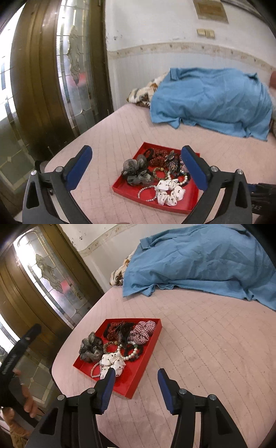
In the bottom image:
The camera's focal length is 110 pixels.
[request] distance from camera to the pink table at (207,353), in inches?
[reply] 9 inches
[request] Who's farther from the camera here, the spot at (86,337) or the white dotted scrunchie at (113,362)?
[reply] the spot at (86,337)
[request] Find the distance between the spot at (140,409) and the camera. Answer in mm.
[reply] 201 millimetres
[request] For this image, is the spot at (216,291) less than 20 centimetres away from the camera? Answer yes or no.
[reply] no
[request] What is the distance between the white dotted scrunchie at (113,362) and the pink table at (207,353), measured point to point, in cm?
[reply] 24 centimetres
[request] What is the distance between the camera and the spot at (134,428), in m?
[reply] 0.17 metres
